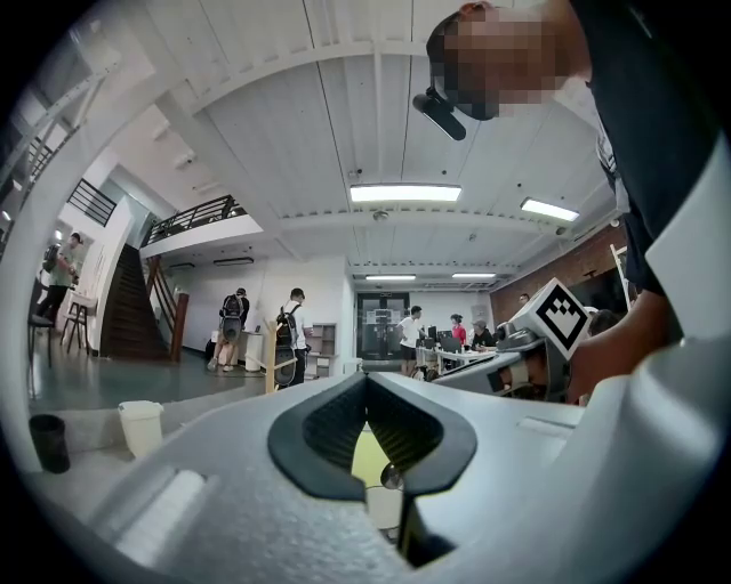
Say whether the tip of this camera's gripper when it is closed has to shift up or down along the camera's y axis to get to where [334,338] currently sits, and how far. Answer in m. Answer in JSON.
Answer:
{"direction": "down", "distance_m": 0.924}

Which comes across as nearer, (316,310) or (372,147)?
(372,147)

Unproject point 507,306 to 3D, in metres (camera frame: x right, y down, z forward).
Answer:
(4.909, 0.567, 4.914)

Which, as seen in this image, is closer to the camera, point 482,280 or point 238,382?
point 238,382

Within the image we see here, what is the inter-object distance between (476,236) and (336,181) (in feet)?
9.832

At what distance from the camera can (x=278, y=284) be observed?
394.7 centimetres

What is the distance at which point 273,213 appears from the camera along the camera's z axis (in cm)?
261.8

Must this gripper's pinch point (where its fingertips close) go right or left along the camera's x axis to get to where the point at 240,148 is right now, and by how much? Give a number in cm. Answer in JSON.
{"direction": "left", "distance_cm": 149.5}

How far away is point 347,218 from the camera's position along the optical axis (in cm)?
267.5

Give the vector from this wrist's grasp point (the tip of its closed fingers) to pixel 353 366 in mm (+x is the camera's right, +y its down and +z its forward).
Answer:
(-262, 1691, 3582)

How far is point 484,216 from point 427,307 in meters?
3.530

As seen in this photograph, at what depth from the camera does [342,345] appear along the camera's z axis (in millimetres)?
3535

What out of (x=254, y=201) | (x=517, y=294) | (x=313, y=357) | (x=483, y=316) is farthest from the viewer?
(x=483, y=316)

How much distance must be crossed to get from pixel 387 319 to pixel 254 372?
412.7 cm

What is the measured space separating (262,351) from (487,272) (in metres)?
6.399

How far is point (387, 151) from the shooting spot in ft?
5.440

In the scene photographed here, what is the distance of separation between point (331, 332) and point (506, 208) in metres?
3.987

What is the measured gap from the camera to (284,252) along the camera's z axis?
13.244 feet

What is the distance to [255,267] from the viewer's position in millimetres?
4134

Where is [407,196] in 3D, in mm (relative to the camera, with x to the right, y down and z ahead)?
(483, -1063, 1792)

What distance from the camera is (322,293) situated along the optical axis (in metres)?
3.795

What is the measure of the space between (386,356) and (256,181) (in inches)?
218.11

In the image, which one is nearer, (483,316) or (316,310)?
(316,310)

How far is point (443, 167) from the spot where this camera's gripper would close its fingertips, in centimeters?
252.8

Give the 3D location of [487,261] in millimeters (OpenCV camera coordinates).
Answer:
(3470, -799, 4259)

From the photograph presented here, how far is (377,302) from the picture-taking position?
230.78 inches

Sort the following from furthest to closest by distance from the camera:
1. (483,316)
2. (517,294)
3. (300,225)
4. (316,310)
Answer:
(483,316) > (517,294) > (316,310) > (300,225)
